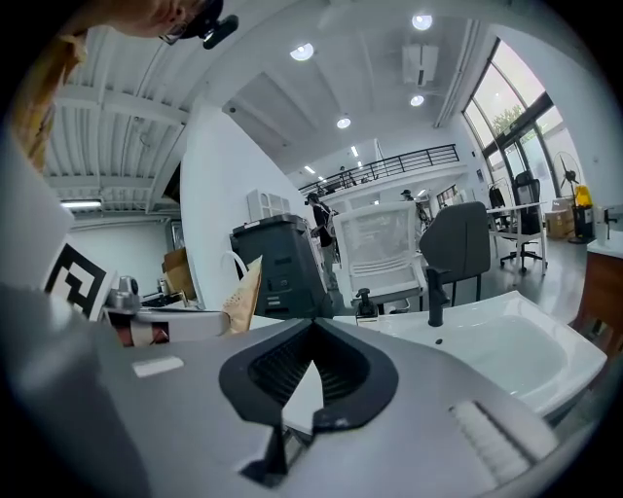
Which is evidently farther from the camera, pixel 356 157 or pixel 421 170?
pixel 356 157

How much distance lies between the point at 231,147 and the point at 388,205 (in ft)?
8.853

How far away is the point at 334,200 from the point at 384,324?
553.1cm

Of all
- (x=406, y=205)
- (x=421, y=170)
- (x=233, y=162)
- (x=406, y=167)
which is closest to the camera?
(x=406, y=205)

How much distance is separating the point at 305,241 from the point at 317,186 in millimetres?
5693

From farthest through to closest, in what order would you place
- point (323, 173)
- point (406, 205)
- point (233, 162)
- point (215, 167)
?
point (323, 173)
point (233, 162)
point (215, 167)
point (406, 205)

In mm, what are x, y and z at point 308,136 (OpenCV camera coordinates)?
(-199, -4253, 4898)

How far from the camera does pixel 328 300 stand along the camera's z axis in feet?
4.364

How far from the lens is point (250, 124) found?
3.852 meters

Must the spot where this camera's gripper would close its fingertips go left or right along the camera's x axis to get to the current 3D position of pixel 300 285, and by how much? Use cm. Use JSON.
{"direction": "left", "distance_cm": 8.2}

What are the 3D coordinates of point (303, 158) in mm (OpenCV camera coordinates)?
(-421, -3725, 5621)

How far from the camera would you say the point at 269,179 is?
2.970 meters

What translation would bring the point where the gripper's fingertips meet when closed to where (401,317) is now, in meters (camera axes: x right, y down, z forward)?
(0.296, 0.181, 0.303)

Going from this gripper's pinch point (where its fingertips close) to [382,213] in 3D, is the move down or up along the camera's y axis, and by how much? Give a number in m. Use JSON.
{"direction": "up", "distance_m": 0.213}

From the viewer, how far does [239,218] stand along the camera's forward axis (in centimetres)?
205.2

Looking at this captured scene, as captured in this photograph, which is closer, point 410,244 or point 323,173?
point 410,244

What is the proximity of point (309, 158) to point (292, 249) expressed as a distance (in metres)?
5.924

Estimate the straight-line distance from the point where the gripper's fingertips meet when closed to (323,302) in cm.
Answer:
114.6

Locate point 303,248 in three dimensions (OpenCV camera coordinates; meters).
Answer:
(-0.075, 0.017, 1.091)

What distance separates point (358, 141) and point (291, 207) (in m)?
4.119

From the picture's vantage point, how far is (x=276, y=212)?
2691mm

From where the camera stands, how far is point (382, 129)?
427.2cm

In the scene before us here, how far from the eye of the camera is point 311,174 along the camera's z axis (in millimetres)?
6179

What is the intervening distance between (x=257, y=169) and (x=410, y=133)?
5.492m

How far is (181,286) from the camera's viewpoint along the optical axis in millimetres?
1435

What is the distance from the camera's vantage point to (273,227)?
1.009m

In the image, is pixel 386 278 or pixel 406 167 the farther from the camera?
pixel 406 167
